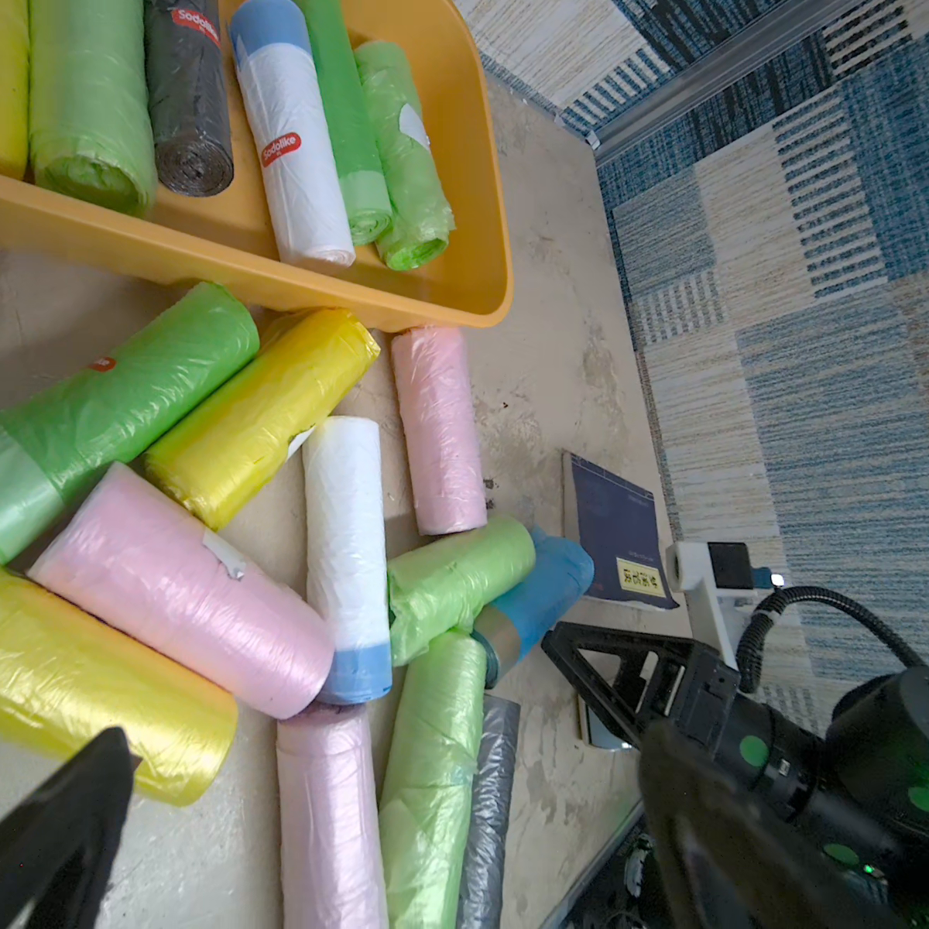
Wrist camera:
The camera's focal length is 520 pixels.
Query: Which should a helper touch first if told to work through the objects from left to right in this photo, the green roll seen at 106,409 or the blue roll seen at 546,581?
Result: the green roll
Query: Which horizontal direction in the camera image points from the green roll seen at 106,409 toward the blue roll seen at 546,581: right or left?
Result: right
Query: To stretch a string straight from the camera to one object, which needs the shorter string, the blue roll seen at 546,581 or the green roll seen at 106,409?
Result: the green roll
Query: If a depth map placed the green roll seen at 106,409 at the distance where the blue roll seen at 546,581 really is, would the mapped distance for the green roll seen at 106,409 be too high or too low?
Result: too high
